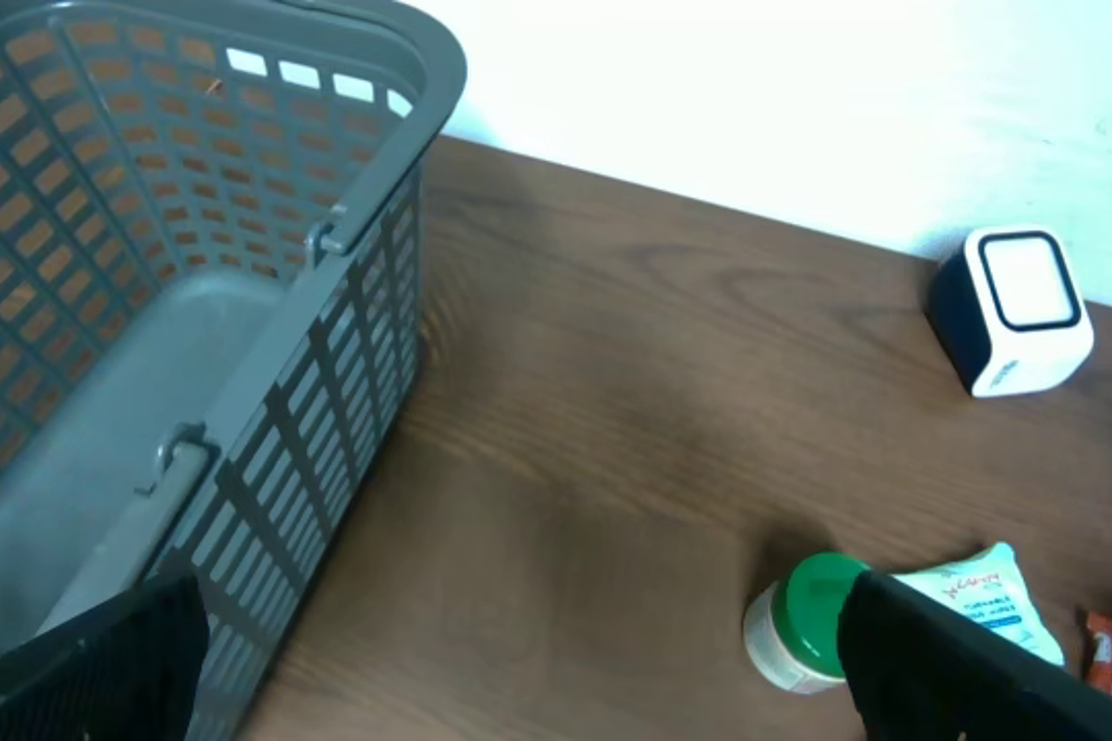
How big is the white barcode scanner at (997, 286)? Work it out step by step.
Real size ≈ 13.9 cm
Endpoints: (977, 230), (1034, 389)
Size in pixels = √((1034 − 977)² + (389 − 230)²) = 169 px
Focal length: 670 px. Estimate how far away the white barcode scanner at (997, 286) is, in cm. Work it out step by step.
Distance from the camera = focal length × real size ÷ size in pixels = 670 × 13.9 ÷ 169 = 55.1 cm
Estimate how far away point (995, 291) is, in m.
0.52
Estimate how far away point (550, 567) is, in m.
0.47
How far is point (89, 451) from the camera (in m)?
0.48
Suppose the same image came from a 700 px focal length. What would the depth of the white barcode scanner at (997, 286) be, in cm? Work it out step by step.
Distance from the camera = focal length × real size ÷ size in pixels = 700 × 13.9 ÷ 169 = 57.6 cm
